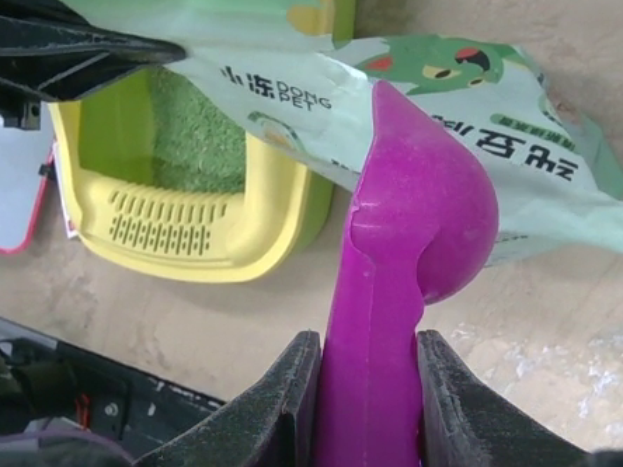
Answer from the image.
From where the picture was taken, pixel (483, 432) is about 0.080 meters away.
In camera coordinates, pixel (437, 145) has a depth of 0.173 meters.
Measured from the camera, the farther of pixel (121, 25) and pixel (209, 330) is pixel (209, 330).
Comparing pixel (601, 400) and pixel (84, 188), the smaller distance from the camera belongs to pixel (601, 400).
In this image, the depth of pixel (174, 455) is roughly 0.075 meters.
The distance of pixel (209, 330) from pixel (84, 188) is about 0.182 meters.
